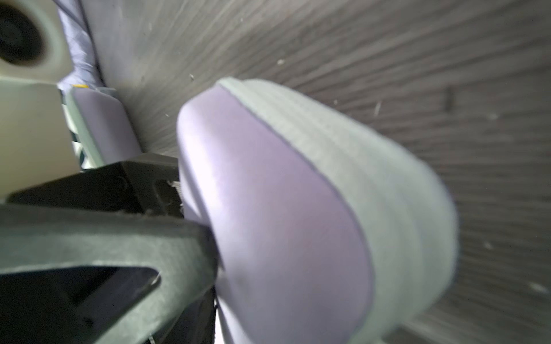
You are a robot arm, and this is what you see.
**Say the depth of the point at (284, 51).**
5.6 centimeters.

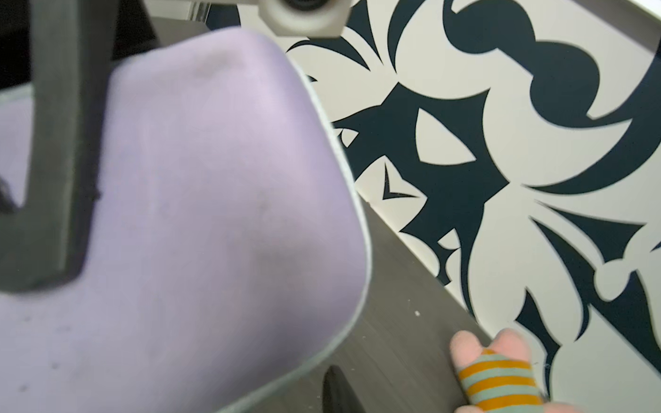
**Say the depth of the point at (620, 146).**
46.0 centimeters.

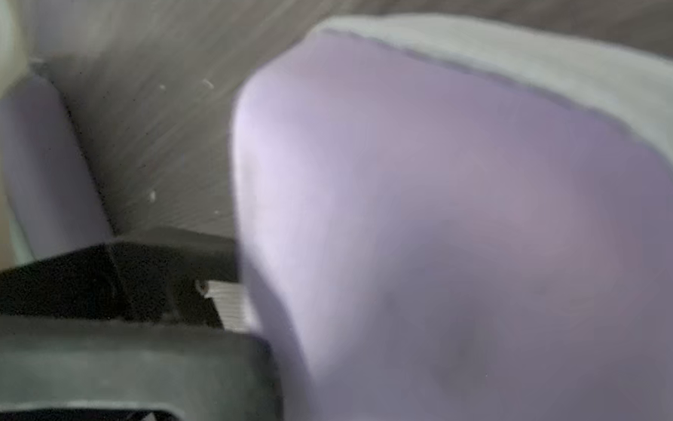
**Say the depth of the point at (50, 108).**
31.8 centimeters.

